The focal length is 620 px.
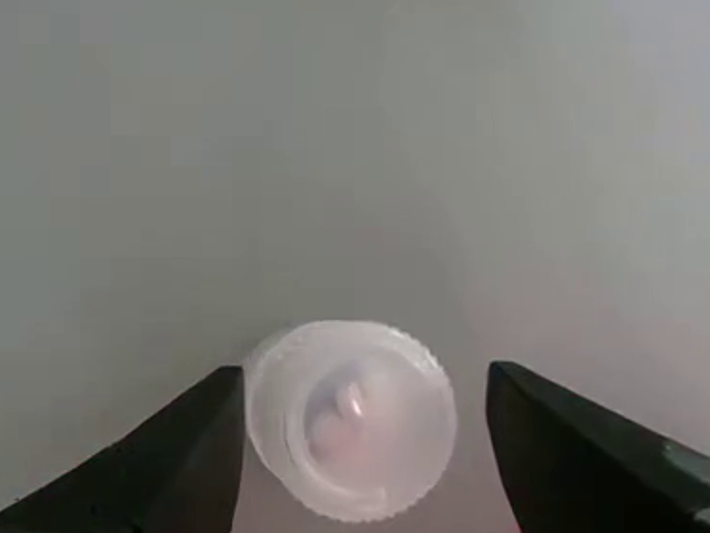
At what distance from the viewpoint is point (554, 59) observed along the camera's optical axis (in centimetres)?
17.7

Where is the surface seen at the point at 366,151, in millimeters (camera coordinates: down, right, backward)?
(-29, 3, -161)

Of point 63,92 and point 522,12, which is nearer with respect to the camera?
point 63,92

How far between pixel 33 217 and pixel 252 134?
2.18 inches

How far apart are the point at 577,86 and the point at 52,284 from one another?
147 mm

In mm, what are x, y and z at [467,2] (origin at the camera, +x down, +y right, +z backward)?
(-72, 31, -174)

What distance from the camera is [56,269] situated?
5.47 inches

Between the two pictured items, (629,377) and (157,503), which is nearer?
(157,503)

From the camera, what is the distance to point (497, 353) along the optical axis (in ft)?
0.53

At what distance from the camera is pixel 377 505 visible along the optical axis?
0.294ft

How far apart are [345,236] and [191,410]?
8.0 centimetres

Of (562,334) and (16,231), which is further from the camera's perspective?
(562,334)

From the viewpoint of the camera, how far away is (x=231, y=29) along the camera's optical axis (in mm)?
158

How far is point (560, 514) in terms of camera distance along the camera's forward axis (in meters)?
0.08

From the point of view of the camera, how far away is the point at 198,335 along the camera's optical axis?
144mm

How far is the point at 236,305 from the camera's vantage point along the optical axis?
14.7cm

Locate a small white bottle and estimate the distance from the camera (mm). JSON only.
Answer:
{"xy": [349, 419], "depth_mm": 92}

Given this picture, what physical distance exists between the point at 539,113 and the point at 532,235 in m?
0.03
